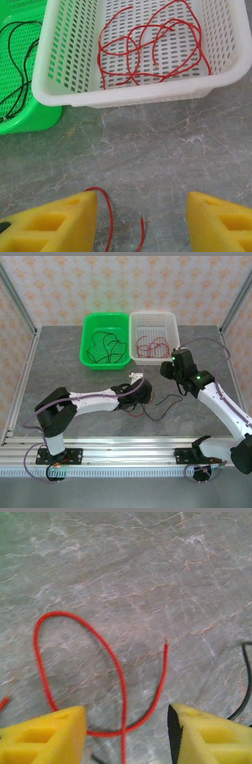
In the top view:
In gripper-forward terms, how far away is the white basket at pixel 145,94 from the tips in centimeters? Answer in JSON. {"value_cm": 14}
